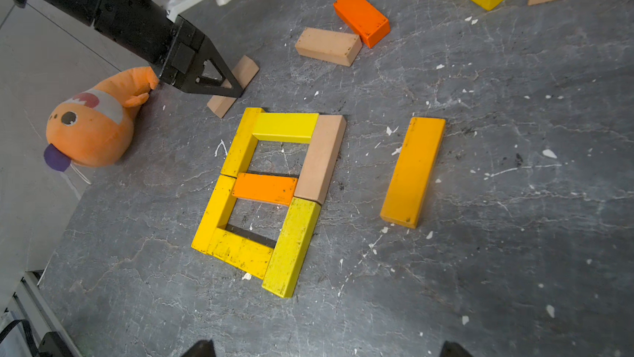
[request] does the gripper's pointing line pass within 2.4 cm of the bottom yellow bar located at (x=303, y=214)
[reply] no
[request] how far left-right is the orange-yellow block located at (x=423, y=137) relative to the hand
[reply] right: 7.9 cm
[request] Quick one: fingertip distance to the tan block located at (x=334, y=47)?
[reply] about 30.7 cm
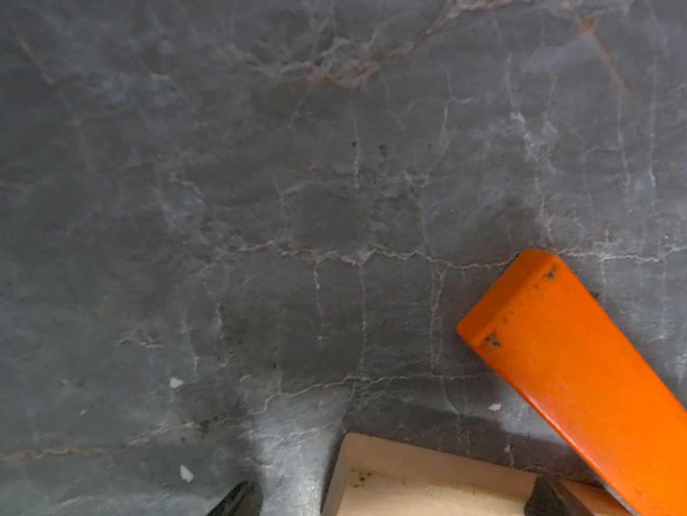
[request] does the gripper's pointing line pass within 3 cm of the orange-yellow block located at (x=538, y=327)
[reply] no
